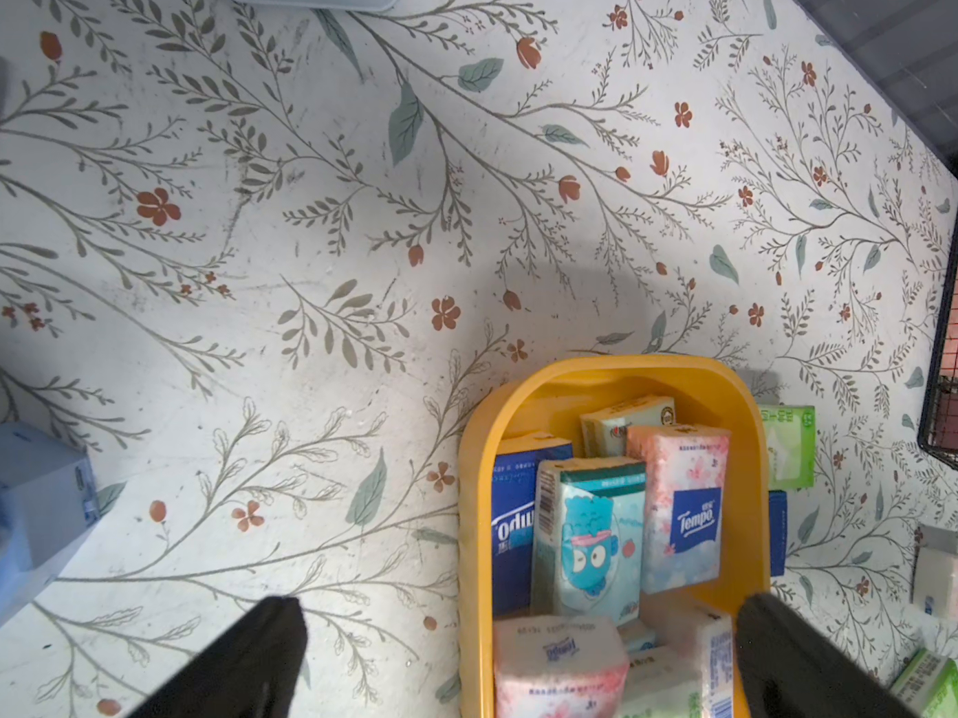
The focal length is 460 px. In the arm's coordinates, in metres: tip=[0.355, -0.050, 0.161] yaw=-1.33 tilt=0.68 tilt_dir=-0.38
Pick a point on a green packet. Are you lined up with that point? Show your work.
Green packet: pixel (790, 421)
Where the gripper would land if lowered vertically: (387, 488)
Offset right in the image ≈ 0.253 m
Offset up in the image ≈ 0.024 m
Image right, in the arm's axes = (cos(yaw), sin(yaw)) = (cos(-1.33), sin(-1.33)) = (0.238, -0.971)
Image up, in the arm's axes = (-sin(yaw), cos(yaw)) = (0.971, 0.238)
Move = offset right * image right + offset up * image up = 0.253 * (0.238, -0.971) + 0.024 * (0.971, 0.238) = (0.084, -0.240) m
Goal = tip + move = (0.355, -0.050) + (0.084, -0.240) = (0.439, -0.290) m
Length of the move = sqrt(0.084^2 + (-0.240)^2) = 0.254 m
Lined up (within 0.02 m)? 0.254 >= 0.02, so no
